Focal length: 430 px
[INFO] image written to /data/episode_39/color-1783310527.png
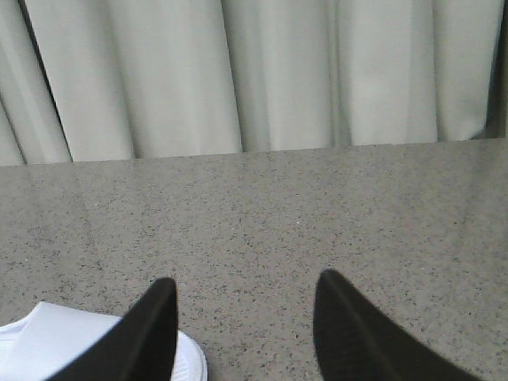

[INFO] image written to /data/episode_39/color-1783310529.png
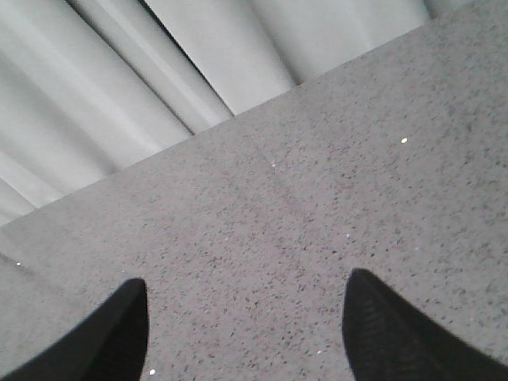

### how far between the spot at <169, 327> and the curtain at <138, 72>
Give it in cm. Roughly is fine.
36 cm

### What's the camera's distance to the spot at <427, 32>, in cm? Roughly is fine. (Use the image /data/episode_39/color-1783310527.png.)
58 cm

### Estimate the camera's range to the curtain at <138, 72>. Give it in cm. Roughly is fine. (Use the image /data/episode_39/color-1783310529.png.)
59 cm

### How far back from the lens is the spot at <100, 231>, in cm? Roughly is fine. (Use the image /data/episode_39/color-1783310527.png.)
49 cm

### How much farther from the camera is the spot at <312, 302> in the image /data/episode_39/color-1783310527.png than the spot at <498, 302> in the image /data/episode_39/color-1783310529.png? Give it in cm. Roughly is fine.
13 cm

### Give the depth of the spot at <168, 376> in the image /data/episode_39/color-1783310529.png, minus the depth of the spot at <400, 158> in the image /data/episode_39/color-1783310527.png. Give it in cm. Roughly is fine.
-27 cm

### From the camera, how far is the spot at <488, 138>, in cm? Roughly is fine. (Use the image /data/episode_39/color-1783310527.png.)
68 cm

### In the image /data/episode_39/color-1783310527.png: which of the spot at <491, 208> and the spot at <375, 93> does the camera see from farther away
the spot at <375, 93>

